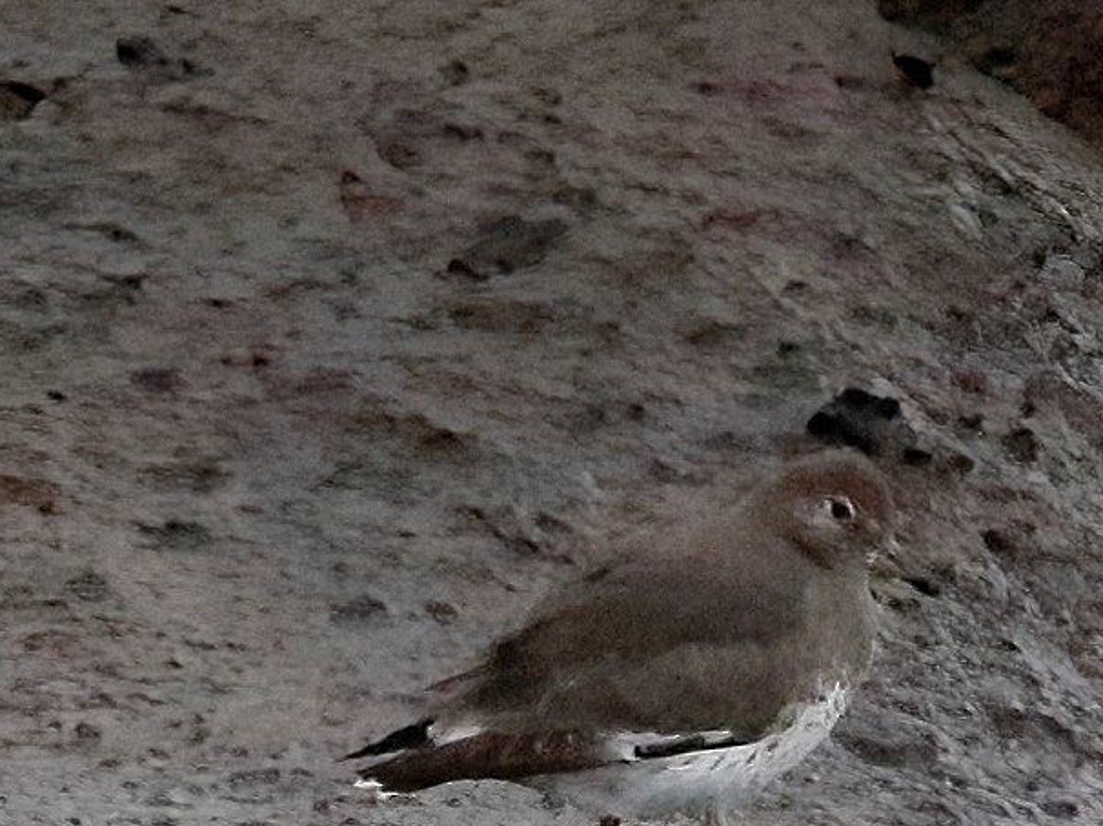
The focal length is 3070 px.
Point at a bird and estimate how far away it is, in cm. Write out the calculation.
Location: (672, 668)
Endpoints: (377, 790), (892, 526)
Size in pixels = sqrt((892 - 377)**2 + (790 - 526)**2) = 579 px
True size ~ 22.0 cm
Distance = focal length * true size / size in pixels = 3070 * 22.0 / 579 = 116.6 cm
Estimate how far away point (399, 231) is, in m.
1.226
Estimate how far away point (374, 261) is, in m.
1.233
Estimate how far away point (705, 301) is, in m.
1.255
